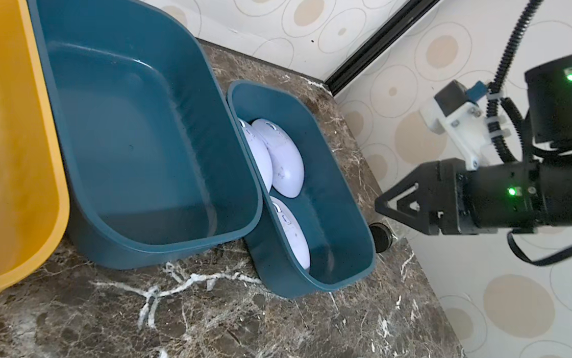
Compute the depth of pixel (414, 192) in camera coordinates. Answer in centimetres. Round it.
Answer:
36 cm
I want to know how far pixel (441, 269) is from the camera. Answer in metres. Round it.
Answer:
0.69 m
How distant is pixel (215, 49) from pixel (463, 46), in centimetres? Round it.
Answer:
46 cm
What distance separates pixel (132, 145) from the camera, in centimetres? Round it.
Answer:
33 cm
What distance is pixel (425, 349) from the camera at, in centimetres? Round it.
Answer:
52 cm
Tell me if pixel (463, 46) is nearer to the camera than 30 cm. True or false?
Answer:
false
